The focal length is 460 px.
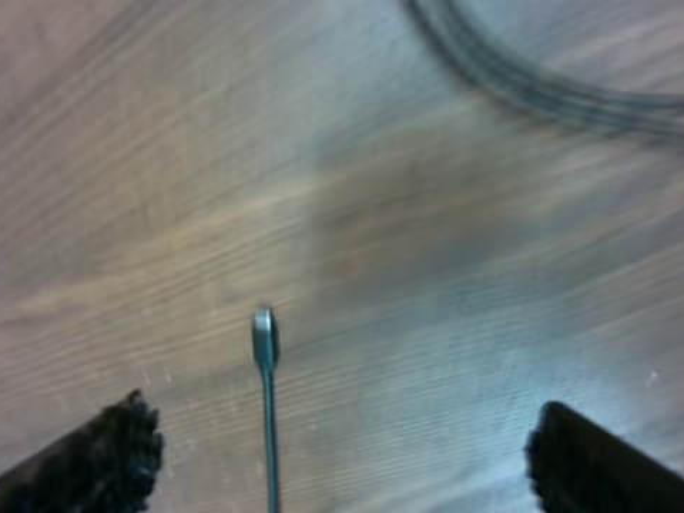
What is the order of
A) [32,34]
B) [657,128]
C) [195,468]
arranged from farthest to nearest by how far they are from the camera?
[195,468], [32,34], [657,128]

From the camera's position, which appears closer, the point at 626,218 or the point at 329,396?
the point at 626,218

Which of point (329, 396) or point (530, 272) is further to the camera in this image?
point (329, 396)

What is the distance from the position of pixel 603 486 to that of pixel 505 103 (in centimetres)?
14.7

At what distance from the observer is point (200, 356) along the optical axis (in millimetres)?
235

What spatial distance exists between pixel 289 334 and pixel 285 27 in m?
0.135

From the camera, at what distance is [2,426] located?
273mm

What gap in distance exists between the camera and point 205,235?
21.7cm

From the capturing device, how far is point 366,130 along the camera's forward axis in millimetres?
191

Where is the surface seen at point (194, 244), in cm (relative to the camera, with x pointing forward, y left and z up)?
(21.9, 6.9, 0.6)

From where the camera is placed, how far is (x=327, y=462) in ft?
0.781

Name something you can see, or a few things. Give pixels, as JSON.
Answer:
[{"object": "blurred dark cable", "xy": [586, 99]}]

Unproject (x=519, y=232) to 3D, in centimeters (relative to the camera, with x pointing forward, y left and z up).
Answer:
(19.0, -7.4, 1.0)

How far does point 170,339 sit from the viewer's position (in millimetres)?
236

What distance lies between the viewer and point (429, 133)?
18.7 cm

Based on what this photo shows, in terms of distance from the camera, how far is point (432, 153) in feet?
0.618

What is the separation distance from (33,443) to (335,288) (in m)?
0.210

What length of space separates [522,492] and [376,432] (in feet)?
0.250
